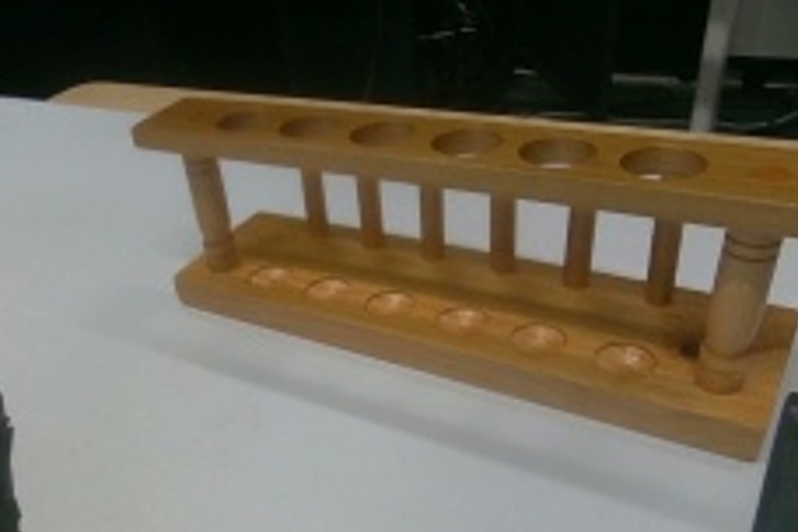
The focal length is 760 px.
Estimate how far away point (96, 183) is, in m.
0.483
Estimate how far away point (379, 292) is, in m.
0.311
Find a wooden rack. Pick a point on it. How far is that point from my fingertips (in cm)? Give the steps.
Where the fingertips would meet: pixel (363, 421), depth: about 11.2 cm
Wooden rack: pixel (652, 355), depth: about 25.8 cm
Forward = object depth - fingertip depth = 25.8 - 11.2 = 14.6 cm
Right of the fingertips: about 11.0 cm
Down from the fingertips: about -1.4 cm
Total distance = sqrt(forward^2 + right^2 + down^2) = sqrt(14.6^2 + 11.0^2 + (-1.4)^2) = 18.3 cm
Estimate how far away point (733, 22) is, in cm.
144.8
